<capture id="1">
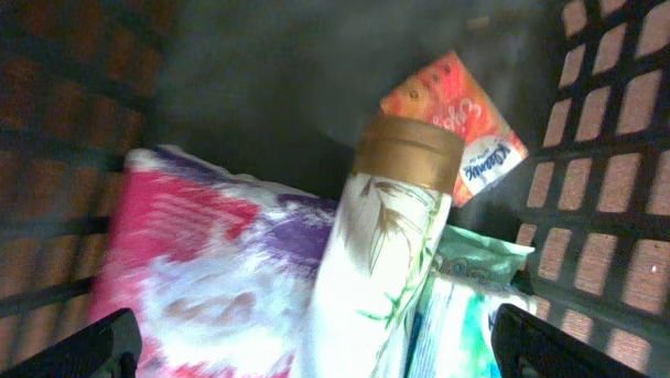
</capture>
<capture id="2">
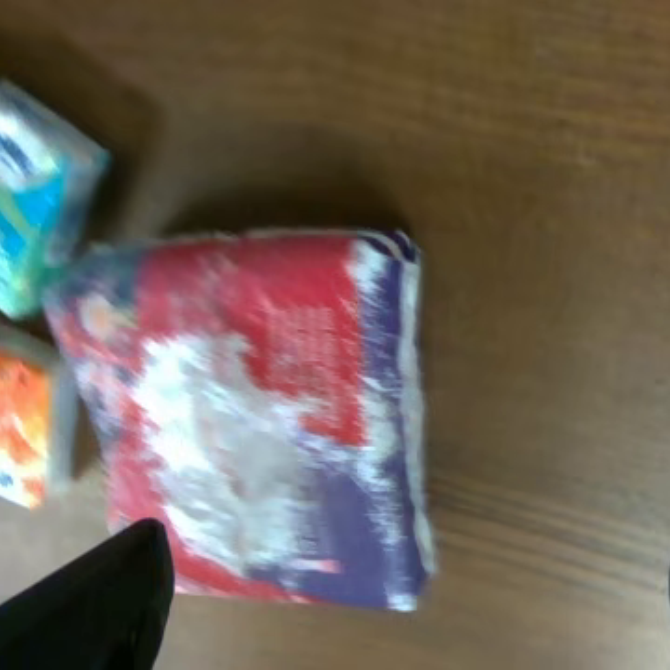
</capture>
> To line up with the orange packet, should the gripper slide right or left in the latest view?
left
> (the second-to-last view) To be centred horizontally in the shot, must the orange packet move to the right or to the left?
left
